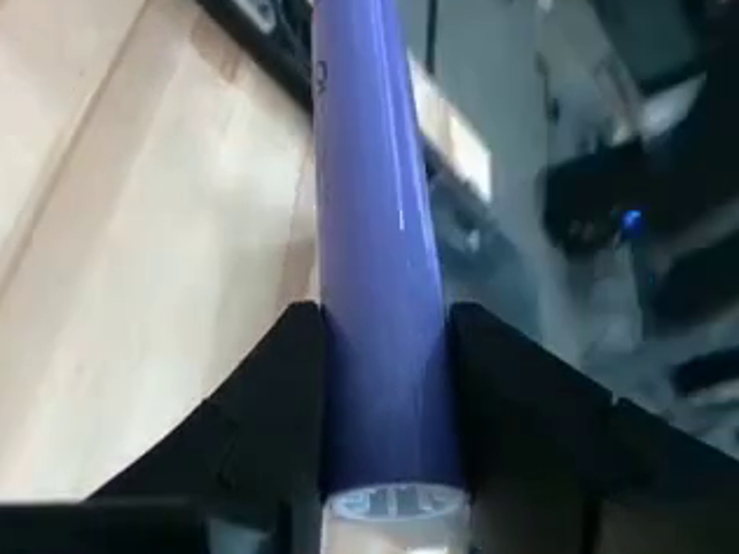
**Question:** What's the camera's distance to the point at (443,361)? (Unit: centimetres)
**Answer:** About 9.9 cm from the camera.

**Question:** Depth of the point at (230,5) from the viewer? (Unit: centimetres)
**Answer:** Depth: 44.1 cm.

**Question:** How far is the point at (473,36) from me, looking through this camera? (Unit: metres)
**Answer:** The point at (473,36) sits about 3.587 m away.

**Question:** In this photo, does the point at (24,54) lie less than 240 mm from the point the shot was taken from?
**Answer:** Nope.

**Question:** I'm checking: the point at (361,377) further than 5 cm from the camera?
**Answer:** Yep.

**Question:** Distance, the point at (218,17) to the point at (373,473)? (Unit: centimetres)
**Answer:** ~41.4 cm

